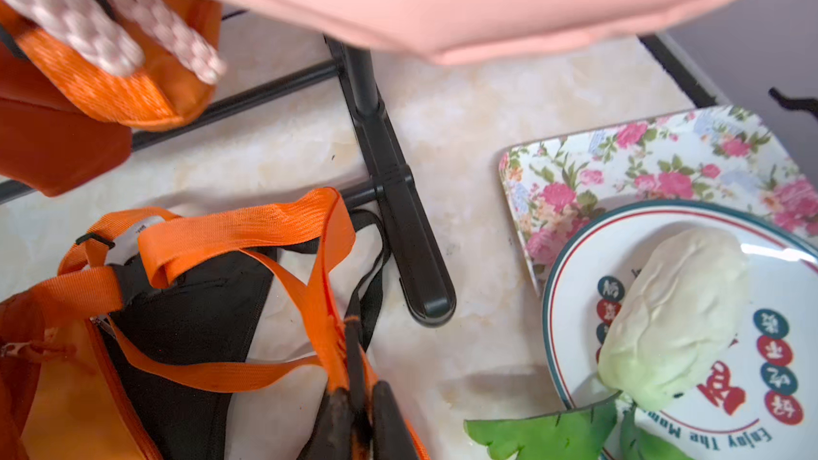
The sideways direction that takes the gripper away from the plate at <571, 292> is left.
For the plate at <571, 292> to end up where the floral tray at <612, 156> is, the camera-frame move is 7.3cm right, 10.7cm up and 5.3cm forward.
